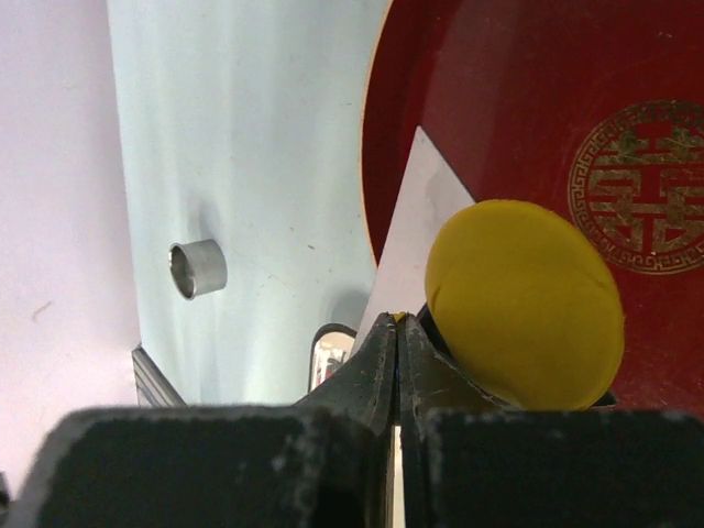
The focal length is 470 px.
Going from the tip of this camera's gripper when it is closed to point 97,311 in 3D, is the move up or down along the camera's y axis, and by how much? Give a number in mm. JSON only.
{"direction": "down", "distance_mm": 57}

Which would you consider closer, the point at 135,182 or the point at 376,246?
the point at 376,246

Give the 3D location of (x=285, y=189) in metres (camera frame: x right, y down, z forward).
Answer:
(-0.052, -0.059, 0.386)

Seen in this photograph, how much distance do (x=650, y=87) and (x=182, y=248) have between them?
1.389ft

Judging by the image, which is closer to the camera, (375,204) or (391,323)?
(391,323)

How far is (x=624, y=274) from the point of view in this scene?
195mm

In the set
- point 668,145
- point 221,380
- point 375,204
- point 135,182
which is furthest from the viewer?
point 135,182

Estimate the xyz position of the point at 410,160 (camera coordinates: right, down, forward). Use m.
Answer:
(0.035, -0.060, 0.272)

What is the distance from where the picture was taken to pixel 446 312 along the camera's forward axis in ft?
0.422

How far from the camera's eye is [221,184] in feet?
1.530

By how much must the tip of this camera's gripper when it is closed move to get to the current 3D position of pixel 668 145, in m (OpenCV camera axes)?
(0.108, -0.064, 0.023)

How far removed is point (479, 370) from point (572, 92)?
0.459 ft

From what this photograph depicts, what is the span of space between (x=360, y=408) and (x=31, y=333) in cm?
80.7

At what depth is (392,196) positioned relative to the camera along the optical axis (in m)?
0.281

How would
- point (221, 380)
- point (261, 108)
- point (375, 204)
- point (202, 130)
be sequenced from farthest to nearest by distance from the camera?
point (221, 380) > point (202, 130) > point (261, 108) > point (375, 204)

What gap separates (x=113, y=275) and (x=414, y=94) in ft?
2.156

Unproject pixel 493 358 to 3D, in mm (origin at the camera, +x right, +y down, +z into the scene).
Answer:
(38, 25, 122)

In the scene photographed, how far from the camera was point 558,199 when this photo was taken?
211mm

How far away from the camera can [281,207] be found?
0.397m

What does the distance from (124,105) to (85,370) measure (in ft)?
1.458

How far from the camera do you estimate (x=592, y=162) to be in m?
0.195

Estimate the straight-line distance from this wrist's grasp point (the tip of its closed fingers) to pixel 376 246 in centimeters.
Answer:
13.5

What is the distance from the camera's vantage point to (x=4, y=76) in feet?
1.929

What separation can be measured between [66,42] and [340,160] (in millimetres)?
480

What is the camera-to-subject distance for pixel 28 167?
2.097ft

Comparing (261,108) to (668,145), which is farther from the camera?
(261,108)

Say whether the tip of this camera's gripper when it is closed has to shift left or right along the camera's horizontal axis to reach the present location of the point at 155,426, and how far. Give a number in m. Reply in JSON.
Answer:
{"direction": "left", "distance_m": 0.029}
